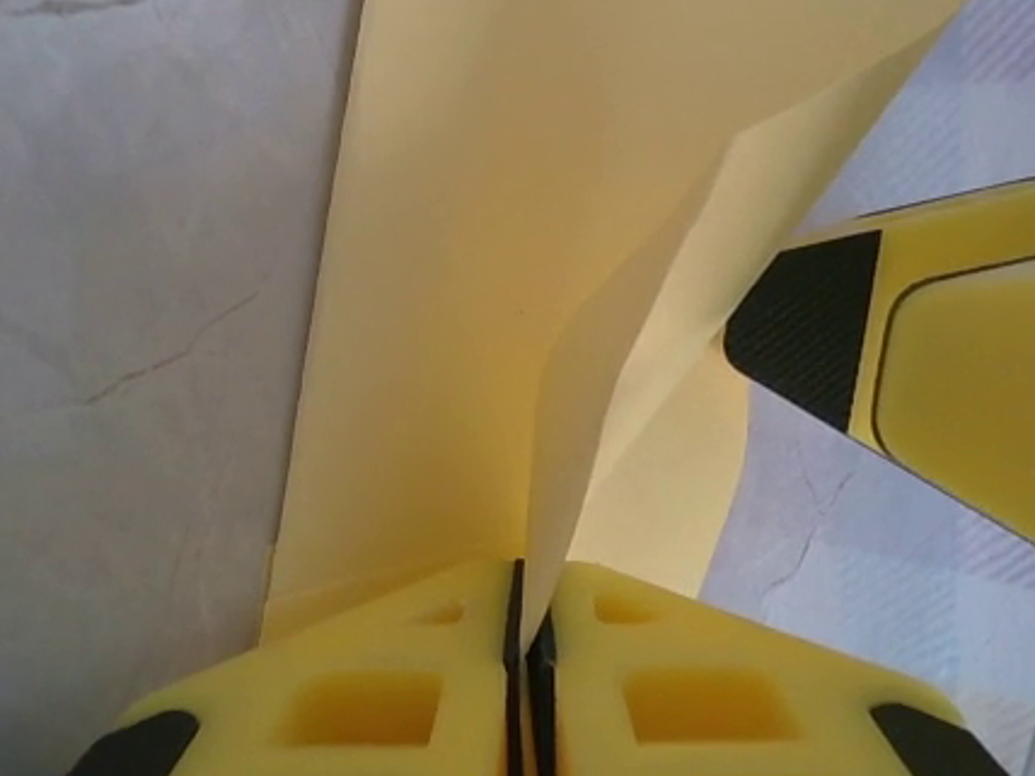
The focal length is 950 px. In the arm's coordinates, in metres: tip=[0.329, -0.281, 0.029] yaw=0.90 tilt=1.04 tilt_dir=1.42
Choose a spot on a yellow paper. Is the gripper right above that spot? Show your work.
Yellow paper: pixel (634, 39)
Spot straight below the gripper: (441, 587)
Offset right in the image: about 0.036 m
Offset up in the image: about 0.063 m
Image right, in the arm's axes = (cos(yaw), sin(yaw)) = (cos(0.90), sin(0.90)) = (0.622, 0.783)
Image up, in the arm's axes = (-sin(yaw), cos(yaw)) = (-0.783, 0.622)
Move = offset right * image right + offset up * image up = 0.036 * (0.622, 0.783) + 0.063 * (-0.783, 0.622) = (-0.027, 0.067) m
Target = tip + move = (0.329, -0.281) + (-0.027, 0.067) = (0.302, -0.214) m
Distance to move = sqrt((-0.027)^2 + 0.067^2) = 0.072 m
Lined up (within 0.02 m)? 0.072 >= 0.02, so no
